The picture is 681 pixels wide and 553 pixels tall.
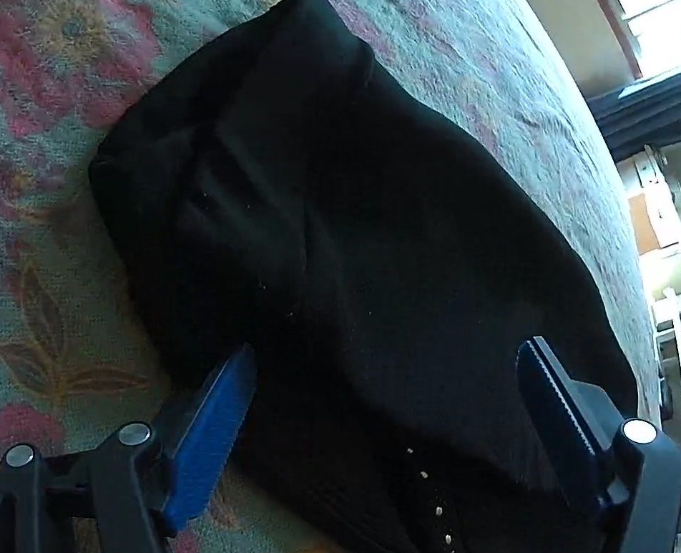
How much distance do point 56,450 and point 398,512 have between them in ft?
0.403

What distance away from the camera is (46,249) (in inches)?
3.94

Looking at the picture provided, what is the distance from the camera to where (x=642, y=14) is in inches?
89.20

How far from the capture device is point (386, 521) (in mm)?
145

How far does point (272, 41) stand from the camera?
5.81 inches

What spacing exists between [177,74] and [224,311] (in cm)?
8.5

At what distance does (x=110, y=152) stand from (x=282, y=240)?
5.9 centimetres

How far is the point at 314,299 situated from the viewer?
0.133 meters

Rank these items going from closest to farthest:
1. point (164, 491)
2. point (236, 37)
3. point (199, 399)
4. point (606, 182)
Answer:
point (164, 491), point (199, 399), point (236, 37), point (606, 182)

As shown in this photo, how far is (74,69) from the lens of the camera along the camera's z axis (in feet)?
0.369

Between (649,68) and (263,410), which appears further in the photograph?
(649,68)

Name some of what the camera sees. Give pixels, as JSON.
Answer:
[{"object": "black pants", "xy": [353, 237]}]

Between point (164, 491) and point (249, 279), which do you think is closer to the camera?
point (164, 491)

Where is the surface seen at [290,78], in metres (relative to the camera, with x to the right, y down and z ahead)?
(-0.020, -0.073, 0.150)

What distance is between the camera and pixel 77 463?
0.071 meters

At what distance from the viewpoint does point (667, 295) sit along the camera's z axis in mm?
2098

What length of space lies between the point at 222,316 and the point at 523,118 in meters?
0.523

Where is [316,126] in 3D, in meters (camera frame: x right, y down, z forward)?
(-0.010, -0.056, 0.158)
